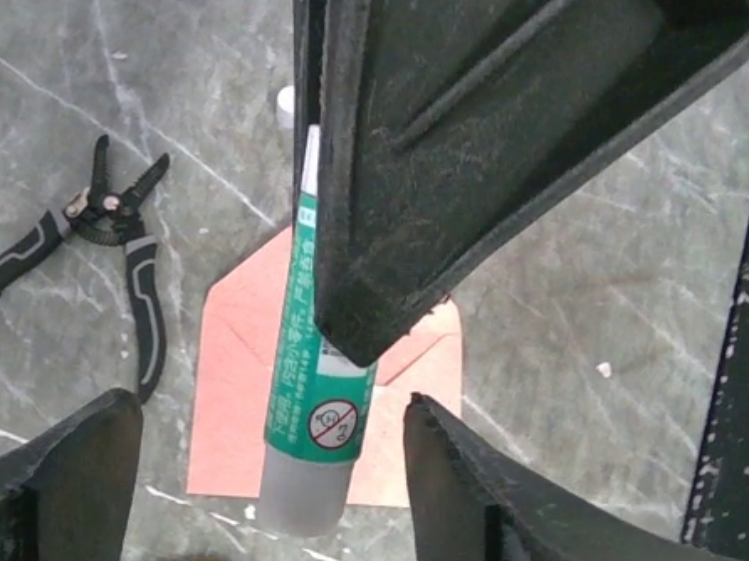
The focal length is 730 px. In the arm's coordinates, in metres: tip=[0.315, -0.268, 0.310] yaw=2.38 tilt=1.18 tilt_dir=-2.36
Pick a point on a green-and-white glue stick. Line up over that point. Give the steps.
Green-and-white glue stick: at (319, 398)
Going straight down, the gripper lands at: (270, 405)
Error right in the picture ≈ 0.008 m
Error up in the picture ≈ -0.002 m
Picture right, in the arm's axes = (cos(yaw), sin(yaw)) = (cos(2.38), sin(2.38)) = (-0.724, 0.690)
Picture up, in the arm's axes = (-sin(yaw), cos(yaw)) = (-0.690, -0.724)
Move = error right × picture right + error up × picture up = 0.008 × (-0.724, 0.690) + (-0.002) × (-0.690, -0.724) = (-0.004, 0.007) m
Target = tip + move = (0.315, -0.268) + (-0.004, 0.007) = (0.311, -0.261) m
Distance to move = √((-0.004)² + 0.007²) = 0.008 m
Lined up before the move (within 0.02 m)? 0.008 < 0.02, so yes
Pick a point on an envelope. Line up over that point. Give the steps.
Envelope: at (419, 367)
Going straight down, the gripper lands at: (270, 405)
Error right in the picture ≈ 0.099 m
Error up in the picture ≈ 0.079 m
Picture right, in the arm's axes = (cos(yaw), sin(yaw)) = (cos(2.38), sin(2.38)) = (-0.724, 0.690)
Picture up, in the arm's axes = (-sin(yaw), cos(yaw)) = (-0.690, -0.724)
Move = error right × picture right + error up × picture up = 0.099 × (-0.724, 0.690) + 0.079 × (-0.690, -0.724) = (-0.126, 0.011) m
Target = tip + move = (0.315, -0.268) + (-0.126, 0.011) = (0.189, -0.257) m
Distance to move = √((-0.126)² + 0.011²) = 0.126 m
Lined up before the move (within 0.02 m)? 0.126 ≥ 0.02, so no
